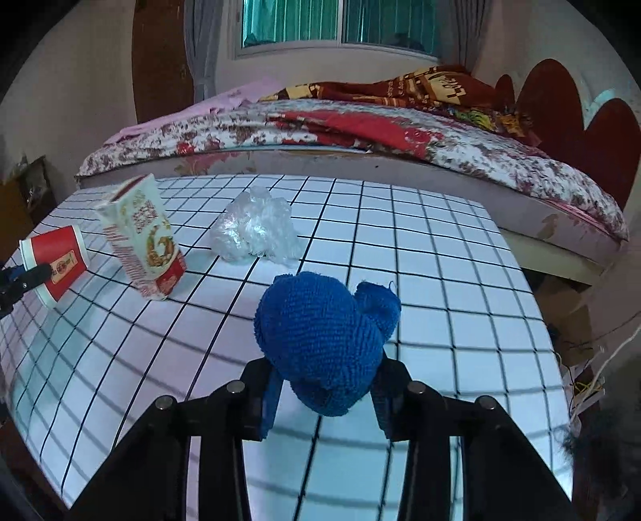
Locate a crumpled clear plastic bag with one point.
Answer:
(257, 229)

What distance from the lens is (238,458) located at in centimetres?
5.0

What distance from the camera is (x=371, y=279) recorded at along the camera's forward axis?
0.22m

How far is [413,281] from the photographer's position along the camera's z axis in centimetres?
21.6

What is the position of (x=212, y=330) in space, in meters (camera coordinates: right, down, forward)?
(-0.087, 0.043, 0.177)

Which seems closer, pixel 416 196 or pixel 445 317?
pixel 445 317

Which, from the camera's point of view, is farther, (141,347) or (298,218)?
(298,218)

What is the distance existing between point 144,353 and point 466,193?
539 mm

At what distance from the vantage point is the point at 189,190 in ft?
1.22

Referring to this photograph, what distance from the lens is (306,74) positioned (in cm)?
133.2

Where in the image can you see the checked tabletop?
(441,281)

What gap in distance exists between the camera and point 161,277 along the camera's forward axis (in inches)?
7.49

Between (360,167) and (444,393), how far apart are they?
1.274 ft

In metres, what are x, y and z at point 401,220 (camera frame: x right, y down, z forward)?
(0.098, -0.070, 0.293)

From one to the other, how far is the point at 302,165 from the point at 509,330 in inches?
16.41

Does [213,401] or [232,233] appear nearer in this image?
[213,401]

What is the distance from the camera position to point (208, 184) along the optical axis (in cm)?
38.4

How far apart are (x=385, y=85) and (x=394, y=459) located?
61.84 inches

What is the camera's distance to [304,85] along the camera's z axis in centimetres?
96.8
